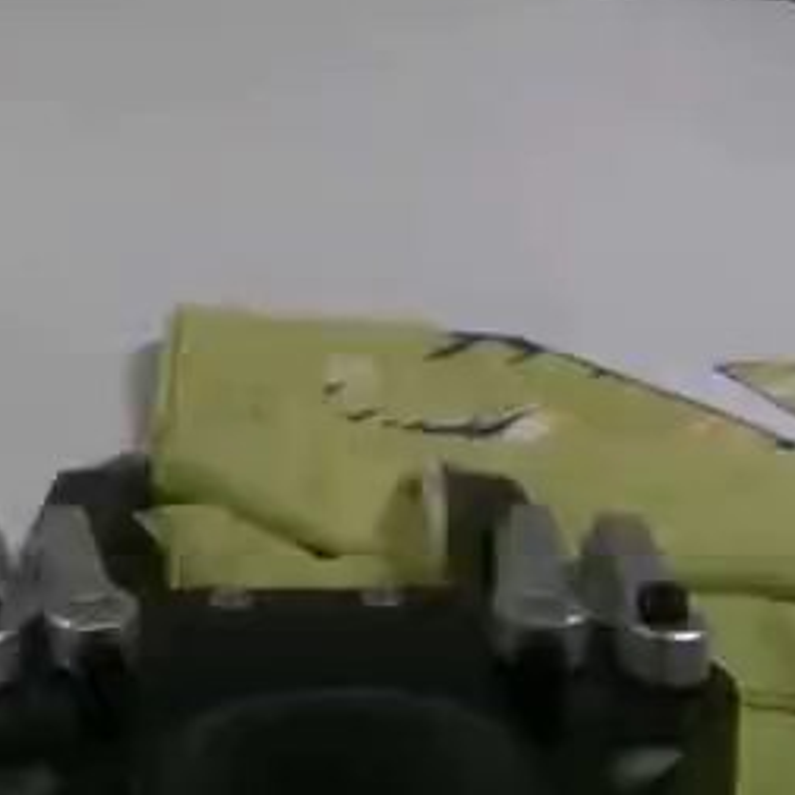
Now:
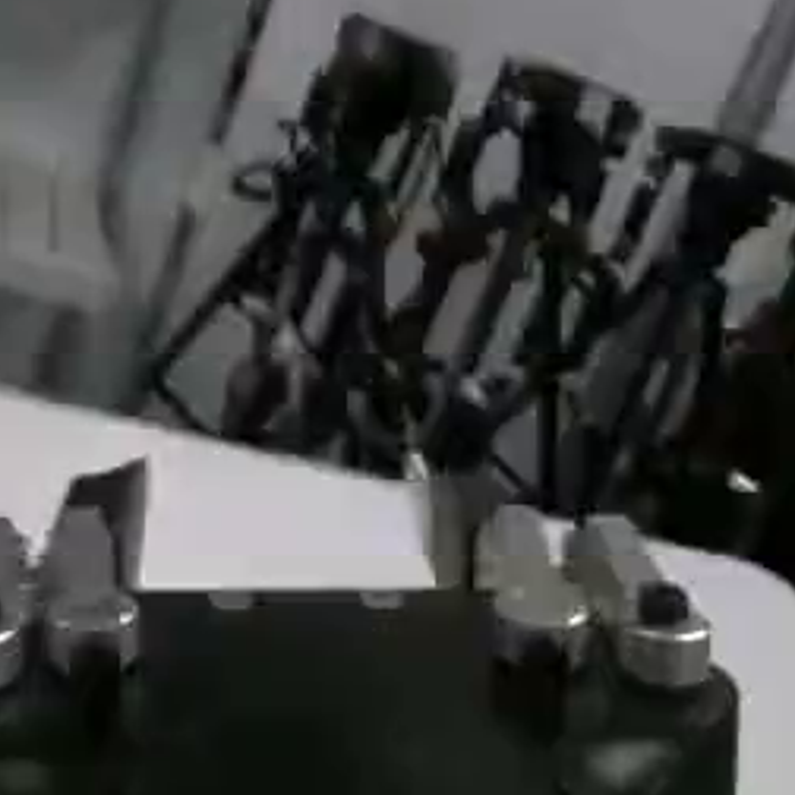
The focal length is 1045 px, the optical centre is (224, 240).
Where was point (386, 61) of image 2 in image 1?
out of view
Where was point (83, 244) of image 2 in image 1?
out of view
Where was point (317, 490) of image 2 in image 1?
out of view
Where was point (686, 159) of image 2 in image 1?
out of view
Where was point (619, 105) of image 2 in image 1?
out of view
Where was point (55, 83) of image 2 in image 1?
out of view
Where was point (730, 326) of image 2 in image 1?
out of view
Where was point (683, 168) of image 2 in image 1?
out of view
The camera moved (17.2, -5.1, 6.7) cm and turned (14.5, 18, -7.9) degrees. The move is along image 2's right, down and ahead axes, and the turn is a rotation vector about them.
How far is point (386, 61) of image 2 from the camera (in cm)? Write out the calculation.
In image 1: out of view, so can't triangulate
Estimated depth ~ 116.0 cm
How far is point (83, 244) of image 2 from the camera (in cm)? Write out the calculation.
In image 1: out of view, so can't triangulate
Estimated depth ~ 113.8 cm
